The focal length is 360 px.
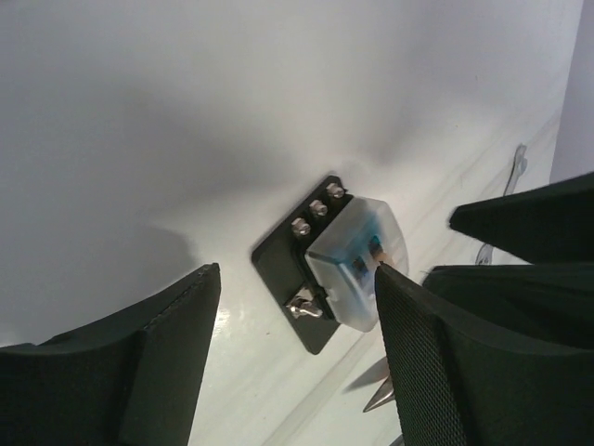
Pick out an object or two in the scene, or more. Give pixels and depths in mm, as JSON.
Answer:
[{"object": "cover", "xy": [351, 265], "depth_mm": 178}]

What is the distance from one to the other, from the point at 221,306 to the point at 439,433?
104 millimetres

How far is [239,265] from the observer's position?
0.166 m

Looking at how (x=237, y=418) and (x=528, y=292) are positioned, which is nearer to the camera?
(x=528, y=292)

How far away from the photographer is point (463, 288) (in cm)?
16.1

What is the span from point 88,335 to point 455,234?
32.5 cm

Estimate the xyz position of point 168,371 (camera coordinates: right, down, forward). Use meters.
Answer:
(-0.035, 0.039, 0.097)

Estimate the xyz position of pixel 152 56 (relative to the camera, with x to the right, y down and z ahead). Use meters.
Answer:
(-0.050, -0.058, 0.124)

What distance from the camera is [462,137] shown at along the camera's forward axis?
1.013 ft

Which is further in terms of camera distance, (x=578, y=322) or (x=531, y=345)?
(x=578, y=322)

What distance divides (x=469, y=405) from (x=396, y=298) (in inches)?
2.06

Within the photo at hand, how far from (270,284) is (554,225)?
148 mm

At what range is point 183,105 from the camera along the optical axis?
0.439 feet

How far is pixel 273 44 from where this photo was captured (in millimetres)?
157

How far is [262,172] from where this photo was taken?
165mm

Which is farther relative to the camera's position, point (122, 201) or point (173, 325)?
point (122, 201)

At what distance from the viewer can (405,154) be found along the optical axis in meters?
0.249

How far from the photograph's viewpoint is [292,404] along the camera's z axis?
21.5cm
